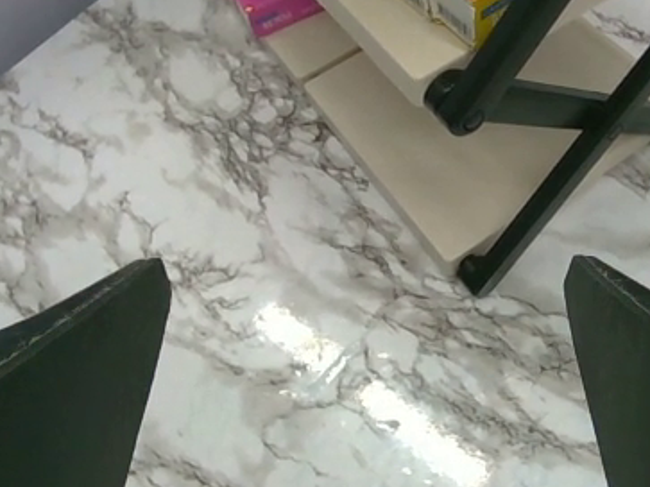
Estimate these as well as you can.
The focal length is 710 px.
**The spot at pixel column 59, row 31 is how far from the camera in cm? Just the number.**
80.1

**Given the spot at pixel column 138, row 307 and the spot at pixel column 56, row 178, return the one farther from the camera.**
spot at pixel column 56, row 178

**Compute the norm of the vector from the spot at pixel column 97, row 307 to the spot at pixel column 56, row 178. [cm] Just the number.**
61.3

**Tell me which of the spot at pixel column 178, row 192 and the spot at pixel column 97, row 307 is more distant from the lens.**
spot at pixel column 178, row 192

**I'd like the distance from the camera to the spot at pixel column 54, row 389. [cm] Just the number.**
10.5

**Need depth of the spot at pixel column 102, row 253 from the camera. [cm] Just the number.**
63.3

